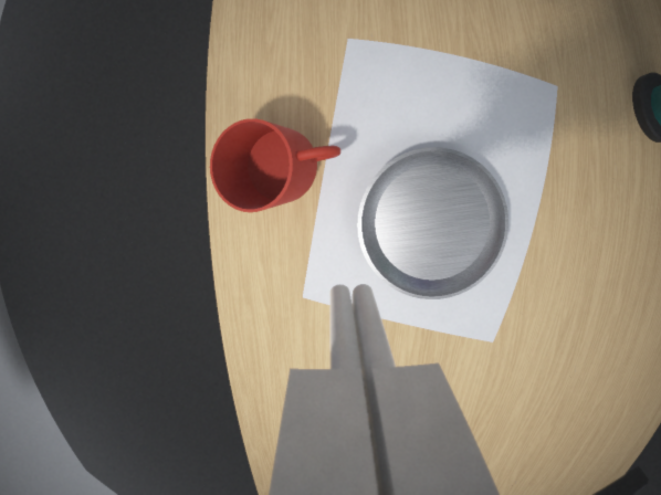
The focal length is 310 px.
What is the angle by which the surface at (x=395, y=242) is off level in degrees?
0 degrees.

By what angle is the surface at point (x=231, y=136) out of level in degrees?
89 degrees.

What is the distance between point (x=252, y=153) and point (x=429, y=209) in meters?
0.212 m.

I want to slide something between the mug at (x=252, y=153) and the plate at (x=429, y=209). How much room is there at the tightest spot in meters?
0.041 m.

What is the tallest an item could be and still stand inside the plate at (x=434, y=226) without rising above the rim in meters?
0.016 m.

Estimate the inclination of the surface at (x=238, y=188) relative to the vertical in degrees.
0 degrees.

